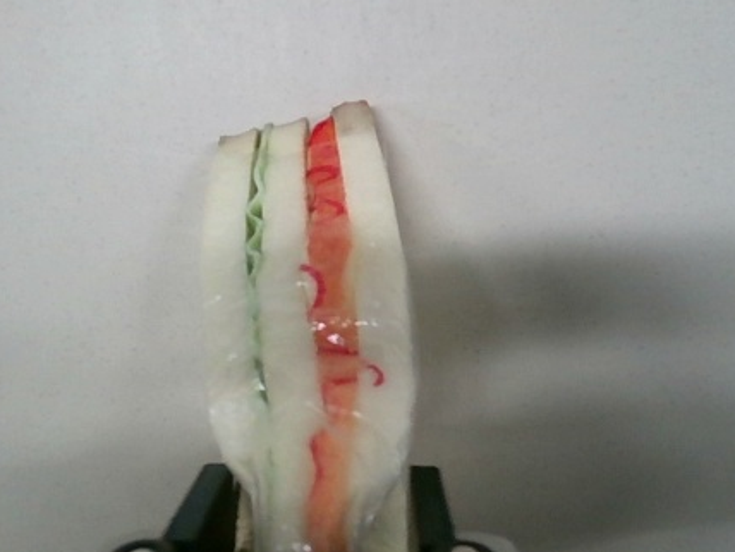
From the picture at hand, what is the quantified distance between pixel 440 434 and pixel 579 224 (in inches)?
3.13

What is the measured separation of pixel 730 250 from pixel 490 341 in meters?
0.08

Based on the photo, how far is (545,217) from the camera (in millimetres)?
202

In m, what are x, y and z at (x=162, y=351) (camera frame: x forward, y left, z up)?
(0.216, 0.066, -0.025)

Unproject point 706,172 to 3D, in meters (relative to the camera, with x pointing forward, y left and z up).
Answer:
(0.197, -0.101, 0.031)

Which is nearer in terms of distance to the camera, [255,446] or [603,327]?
[255,446]

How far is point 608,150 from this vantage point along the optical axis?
19.7cm

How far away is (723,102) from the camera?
193 mm

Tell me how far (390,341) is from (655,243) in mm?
100

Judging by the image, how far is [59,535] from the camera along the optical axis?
0.752 ft

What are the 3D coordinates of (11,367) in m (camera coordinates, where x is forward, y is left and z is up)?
(0.219, 0.117, -0.030)

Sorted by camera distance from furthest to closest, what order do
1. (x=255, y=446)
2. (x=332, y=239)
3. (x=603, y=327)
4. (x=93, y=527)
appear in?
(x=93, y=527)
(x=603, y=327)
(x=332, y=239)
(x=255, y=446)

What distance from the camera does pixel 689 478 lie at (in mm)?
214

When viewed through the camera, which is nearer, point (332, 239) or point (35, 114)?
point (332, 239)

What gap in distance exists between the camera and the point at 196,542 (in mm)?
124

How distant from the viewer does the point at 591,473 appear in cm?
21.5

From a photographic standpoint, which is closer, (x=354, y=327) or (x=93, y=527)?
(x=354, y=327)

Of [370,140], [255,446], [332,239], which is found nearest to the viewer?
[255,446]

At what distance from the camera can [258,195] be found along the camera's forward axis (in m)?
0.18

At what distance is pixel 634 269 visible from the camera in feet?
0.67

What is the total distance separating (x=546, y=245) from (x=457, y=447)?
0.07 meters

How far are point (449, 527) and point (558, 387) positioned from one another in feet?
0.32

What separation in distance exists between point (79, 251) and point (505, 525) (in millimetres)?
164
